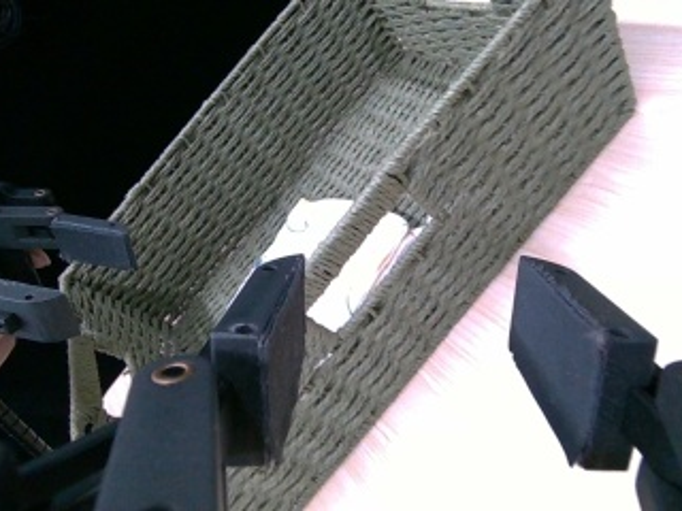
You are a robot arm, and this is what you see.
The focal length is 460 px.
Taking depth into account, the cloth at x=359, y=273 and the spot at pixel x=26, y=290 are 20.7 cm apart.
The spot at pixel x=352, y=147 lies at roughly 45.2 cm from the camera.
Looking through the camera, the cloth at x=359, y=273 is about 34.5 cm away.
The spot at pixel x=26, y=290 is at a depth of 19.2 cm.
In this photo, of the spot at pixel x=595, y=275 and the spot at pixel x=239, y=316, the more distant one is the spot at pixel x=595, y=275.
By my estimate, the spot at pixel x=58, y=41 is 81.5 cm from the camera.
The distance from the camera to the spot at pixel x=659, y=199 comes out to 25.4 cm.
The distance from the camera to the spot at pixel x=408, y=24 comes out to 42.3 cm.
